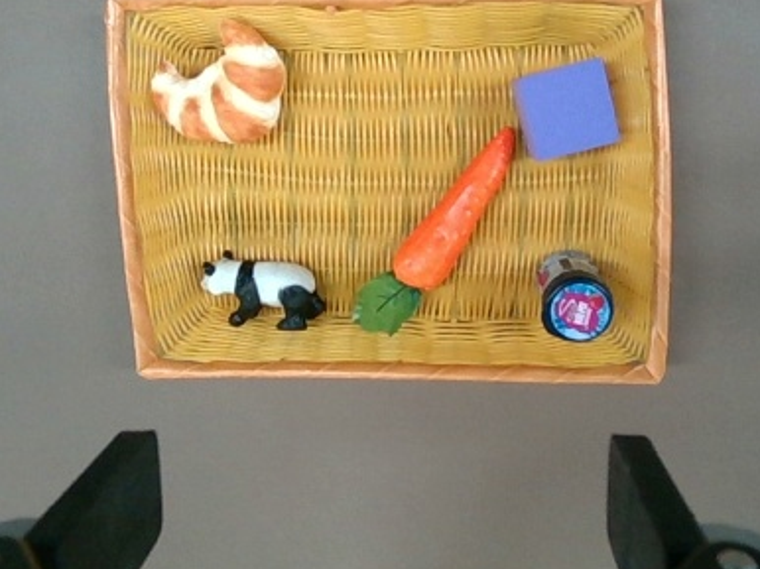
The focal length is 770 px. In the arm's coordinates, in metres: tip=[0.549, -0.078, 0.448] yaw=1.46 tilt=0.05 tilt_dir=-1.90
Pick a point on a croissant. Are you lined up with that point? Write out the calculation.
Croissant: at (231, 103)
Spot straight below the gripper: (445, 231)
Offset right in the image ≈ -0.154 m
Offset up in the image ≈ 0.099 m
Image right, in the arm's axes = (cos(yaw), sin(yaw)) = (cos(1.46), sin(1.46)) = (0.111, 0.994)
Image up, in the arm's axes = (-sin(yaw), cos(yaw)) = (-0.994, 0.111)
Move = offset right · image right + offset up · image up = -0.154 · (0.111, 0.994) + 0.099 · (-0.994, 0.111) = (-0.116, -0.142) m
Target = tip + move = (0.549, -0.078) + (-0.116, -0.142) = (0.433, -0.220) m
Length of the move = √((-0.116)² + (-0.142)²) = 0.183 m
Lined up (within 0.02 m)? 0.183 ≥ 0.02, so no
